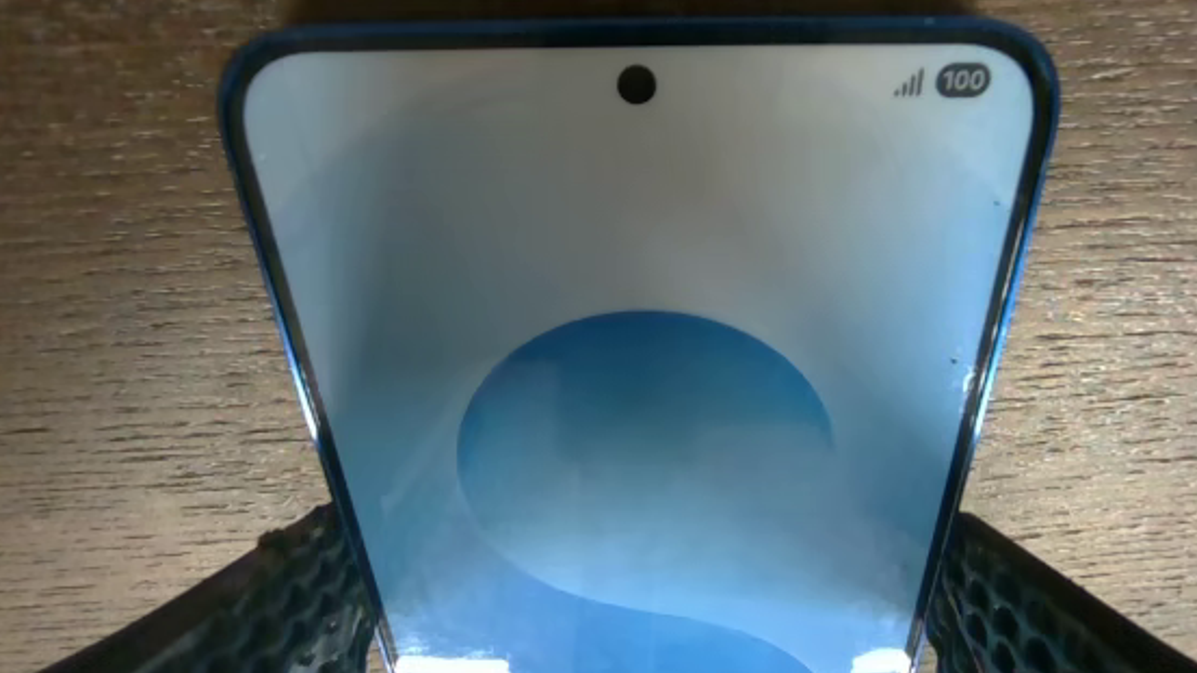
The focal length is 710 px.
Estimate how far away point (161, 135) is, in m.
0.07
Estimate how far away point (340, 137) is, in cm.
6.0
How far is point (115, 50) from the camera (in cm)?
6.8
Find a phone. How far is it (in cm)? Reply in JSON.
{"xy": [643, 239], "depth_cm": 6.5}
